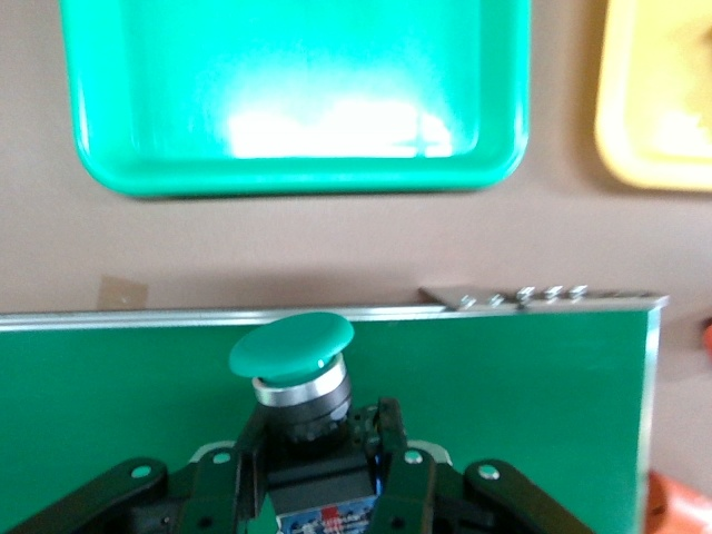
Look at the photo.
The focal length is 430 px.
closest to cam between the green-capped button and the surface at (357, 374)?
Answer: green-capped button
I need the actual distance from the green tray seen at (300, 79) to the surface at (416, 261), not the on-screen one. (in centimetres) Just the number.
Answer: 13.3
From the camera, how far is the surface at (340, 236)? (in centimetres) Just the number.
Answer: 27.3
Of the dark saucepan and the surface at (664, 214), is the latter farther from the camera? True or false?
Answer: not in this picture
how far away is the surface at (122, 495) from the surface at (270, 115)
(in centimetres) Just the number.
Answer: 21.7
